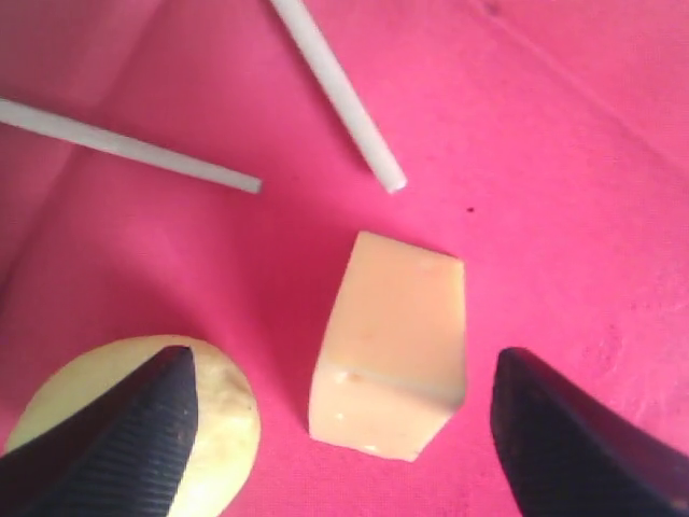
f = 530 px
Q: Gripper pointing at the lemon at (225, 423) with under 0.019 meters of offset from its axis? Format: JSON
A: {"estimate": false}
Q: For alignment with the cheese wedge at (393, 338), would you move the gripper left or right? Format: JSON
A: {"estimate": "right"}
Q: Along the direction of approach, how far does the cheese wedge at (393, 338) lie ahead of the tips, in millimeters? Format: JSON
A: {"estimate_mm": 7}
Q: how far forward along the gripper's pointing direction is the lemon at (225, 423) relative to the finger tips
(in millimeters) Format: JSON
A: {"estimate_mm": 13}
